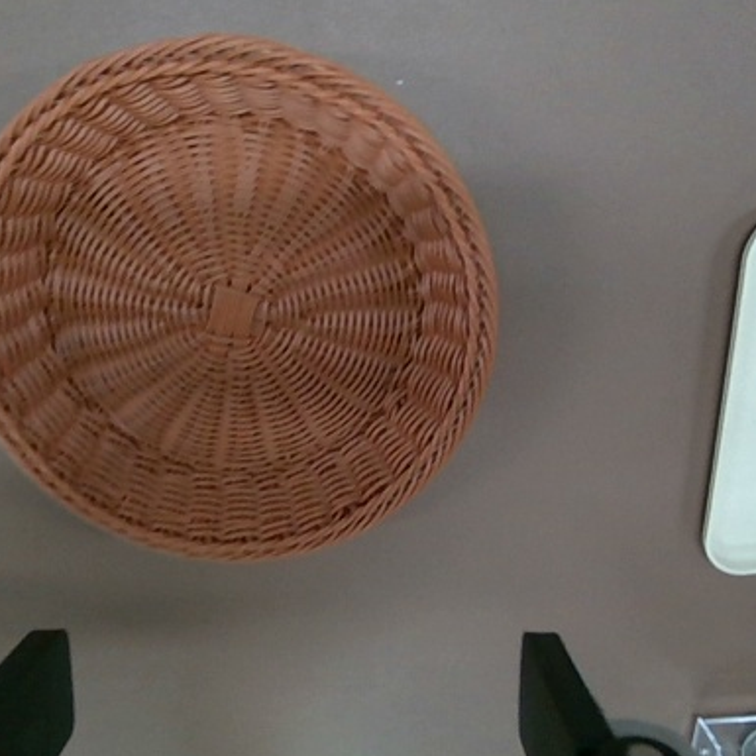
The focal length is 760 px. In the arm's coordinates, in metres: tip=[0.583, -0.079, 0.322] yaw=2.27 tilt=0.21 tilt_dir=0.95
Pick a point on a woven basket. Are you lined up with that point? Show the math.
Woven basket: pixel (224, 291)
Spot straight below the gripper: (307, 303)
Error right in the picture ≈ -0.048 m
Error up in the picture ≈ 0.008 m
Picture right, in the arm's axes = (cos(yaw), sin(yaw)) = (cos(2.27), sin(2.27)) = (-0.644, 0.765)
Picture up, in the arm's axes = (-sin(yaw), cos(yaw)) = (-0.765, -0.644)
Move = error right * picture right + error up * picture up = -0.048 * (-0.644, 0.765) + 0.008 * (-0.765, -0.644) = (0.025, -0.042) m
Goal = tip + move = (0.583, -0.079) + (0.025, -0.042) = (0.608, -0.121) m
Distance to move = sqrt(0.025^2 + (-0.042)^2) = 0.049 m
Lined up (within 0.02 m)? 0.049 >= 0.02, so no
